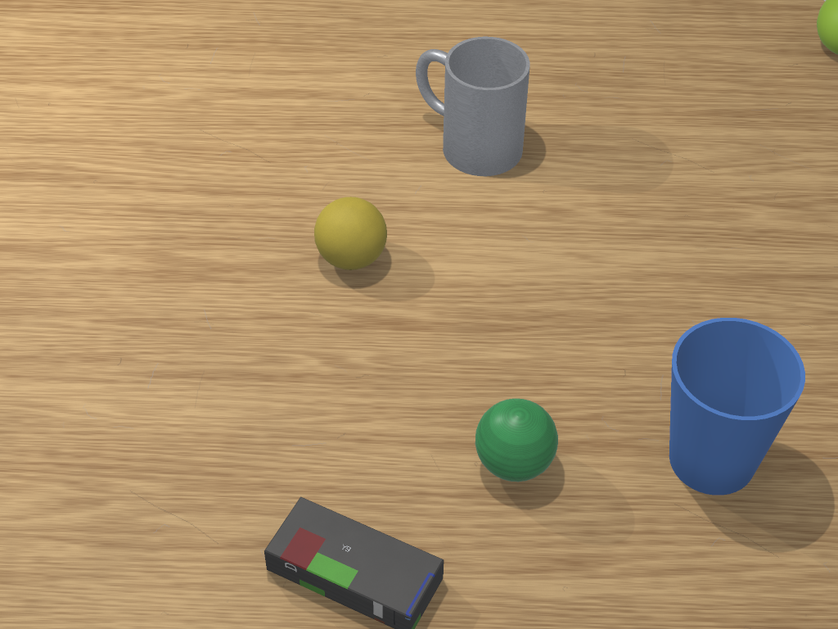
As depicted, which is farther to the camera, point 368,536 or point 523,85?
point 523,85

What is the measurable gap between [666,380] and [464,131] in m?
0.27

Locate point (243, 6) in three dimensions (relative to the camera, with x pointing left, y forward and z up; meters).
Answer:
(0.166, 1.320, 0.291)

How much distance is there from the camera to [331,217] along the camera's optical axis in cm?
106.1

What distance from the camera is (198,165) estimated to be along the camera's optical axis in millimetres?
1175

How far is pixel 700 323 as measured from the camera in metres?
0.93

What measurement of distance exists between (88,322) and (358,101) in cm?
32.6

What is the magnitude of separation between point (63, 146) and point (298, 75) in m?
0.22

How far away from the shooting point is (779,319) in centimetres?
106.7

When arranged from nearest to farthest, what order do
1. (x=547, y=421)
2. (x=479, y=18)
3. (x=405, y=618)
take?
1. (x=405, y=618)
2. (x=547, y=421)
3. (x=479, y=18)

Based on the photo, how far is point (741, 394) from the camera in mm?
967

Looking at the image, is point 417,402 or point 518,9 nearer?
point 417,402

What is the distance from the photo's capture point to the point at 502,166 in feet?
3.82

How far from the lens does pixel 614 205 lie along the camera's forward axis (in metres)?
1.15

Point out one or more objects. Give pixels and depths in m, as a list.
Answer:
- ball [350, 233]: 1.055 m
- box [354, 565]: 0.893 m

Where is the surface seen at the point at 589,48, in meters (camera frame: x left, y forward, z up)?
(-0.157, 1.283, 0.244)

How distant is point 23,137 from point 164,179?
138 millimetres

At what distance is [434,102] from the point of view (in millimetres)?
1189
